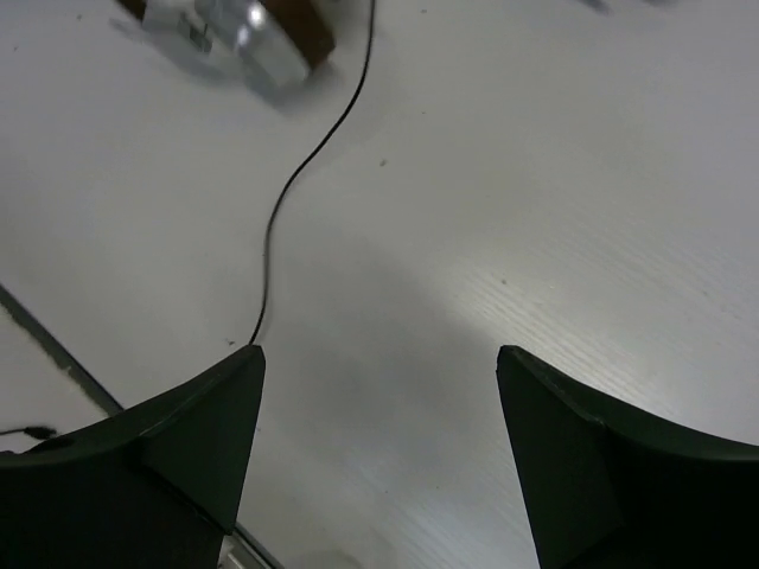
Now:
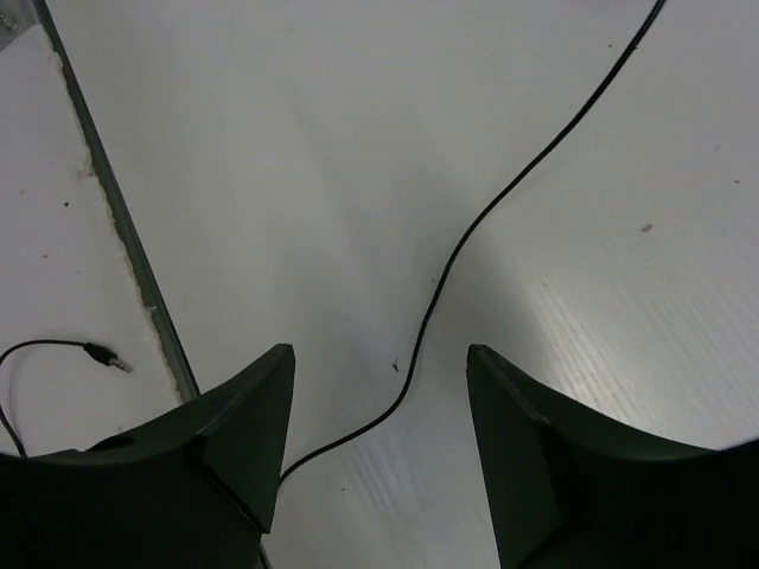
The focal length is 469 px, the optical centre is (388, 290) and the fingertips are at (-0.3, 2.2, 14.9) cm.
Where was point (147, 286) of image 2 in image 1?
[58, 353]
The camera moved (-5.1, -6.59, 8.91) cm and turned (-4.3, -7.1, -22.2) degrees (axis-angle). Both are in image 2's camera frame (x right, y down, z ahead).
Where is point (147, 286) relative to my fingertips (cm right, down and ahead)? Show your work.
In image 1: (58, 353)
Lens distortion: small
Corrected for the turn = (58, 353) rotated by (4.3, 7.1, 22.2) degrees = (144, 206)
Parallax in y = 206 - 286 = -80 px
Pixels from centre = 206 - 290 = -84 px
Depth = (focal length * move down - pixels from centre * move ahead) / parallax = (469 * (-6.59) - (-84) * 8.91) / (-80) = (-3090.71 - (-748.44)) / (-80) = -2342.27 / (-80) = 29.3 cm
Right of the camera = (x - centre x) * depth / focal length = (147 - 388) * 29.3 / 469 = -15.1 cm
Down from the camera = (y - centre y) * depth / focal length = (286 - 290) * 29.3 / 469 = -0.2 cm
From the fingertips = (right, down, depth) - fingertips = (-15.1, -0.2, 29.3) - (-0.3, 2.2, 14.9) = (-14.8, -2.4, 14.4) cm
Would closing now pinch that exact spot? no
